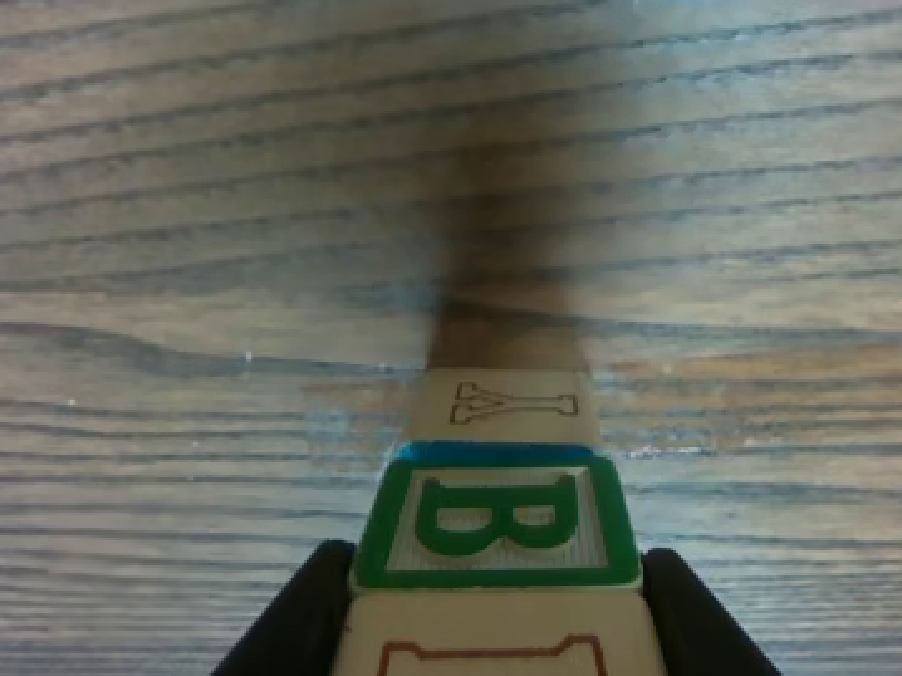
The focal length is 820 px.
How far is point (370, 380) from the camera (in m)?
0.147
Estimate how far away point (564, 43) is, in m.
0.132
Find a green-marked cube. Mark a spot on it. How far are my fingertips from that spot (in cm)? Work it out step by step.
Where the fingertips would meet: pixel (521, 590), depth ≈ 9.5 cm
Green-marked cube: pixel (511, 518), depth ≈ 9.3 cm
Ahead = object depth − fingertip depth = 9.3 − 9.5 = -0.2 cm
Right of the fingertips ≈ -0.1 cm
Down from the fingertips ≈ -0.9 cm
Distance = √(ahead² + right² + down²) = √((-0.2)² + (-0.1)² + (-0.9)²) = 0.9 cm
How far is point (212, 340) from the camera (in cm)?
14.5
